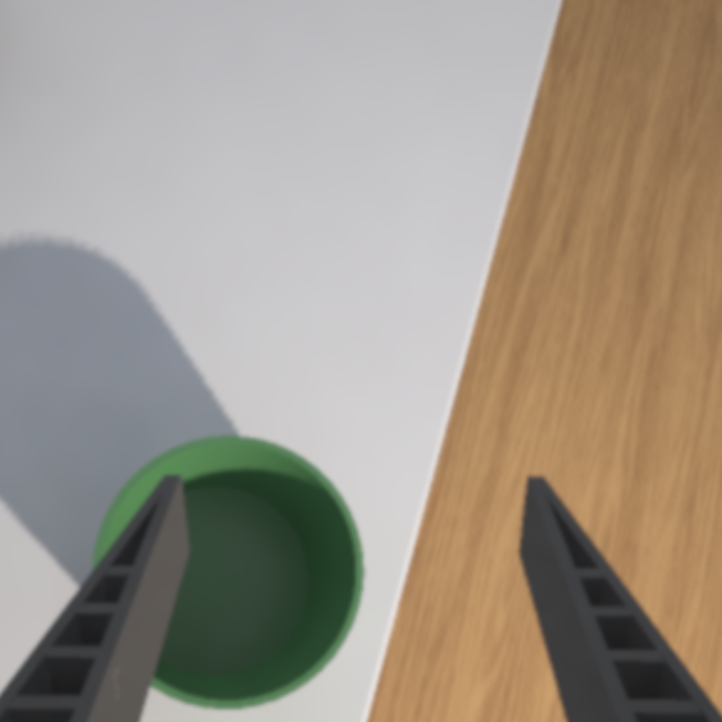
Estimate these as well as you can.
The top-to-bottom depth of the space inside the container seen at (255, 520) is 5.2 cm.
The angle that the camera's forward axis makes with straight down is 23 deg.
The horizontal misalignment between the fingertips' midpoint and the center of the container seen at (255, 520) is 1.0 cm.
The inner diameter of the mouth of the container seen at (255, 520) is 7.4 cm.
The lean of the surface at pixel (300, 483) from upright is 4 deg.
